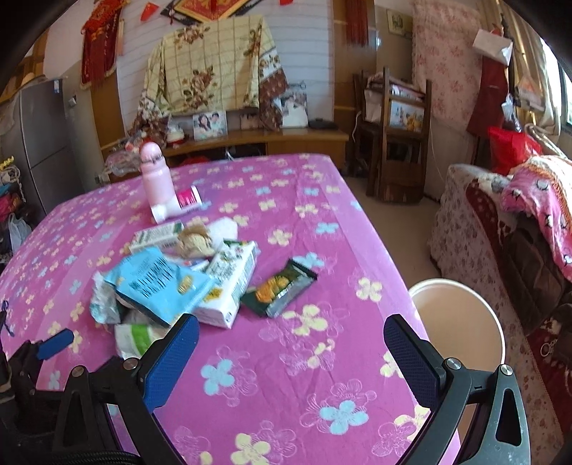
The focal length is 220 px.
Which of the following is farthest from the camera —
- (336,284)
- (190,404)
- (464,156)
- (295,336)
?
(464,156)

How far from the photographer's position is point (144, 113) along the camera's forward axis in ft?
3.491

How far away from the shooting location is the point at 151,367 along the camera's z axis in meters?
0.063

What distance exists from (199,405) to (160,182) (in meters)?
0.419

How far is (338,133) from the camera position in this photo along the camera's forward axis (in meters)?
1.315

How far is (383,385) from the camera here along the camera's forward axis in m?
0.177

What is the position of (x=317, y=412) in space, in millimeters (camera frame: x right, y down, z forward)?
(26, 145, 164)

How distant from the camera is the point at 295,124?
1.437 metres

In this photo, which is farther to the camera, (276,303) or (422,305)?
(422,305)

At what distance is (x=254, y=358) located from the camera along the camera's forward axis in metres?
0.209

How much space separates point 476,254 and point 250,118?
5.303ft

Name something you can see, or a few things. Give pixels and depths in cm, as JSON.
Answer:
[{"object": "milk carton", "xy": [232, 286], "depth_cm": 23.7}]

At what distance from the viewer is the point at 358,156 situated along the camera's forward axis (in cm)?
153.3

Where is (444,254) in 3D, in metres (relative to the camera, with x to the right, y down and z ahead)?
(0.679, 0.002, 0.791)

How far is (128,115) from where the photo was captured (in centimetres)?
117.8

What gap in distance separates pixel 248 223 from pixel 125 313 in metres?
0.262

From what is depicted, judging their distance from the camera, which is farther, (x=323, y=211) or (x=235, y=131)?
(x=235, y=131)

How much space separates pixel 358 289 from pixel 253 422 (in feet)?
0.666
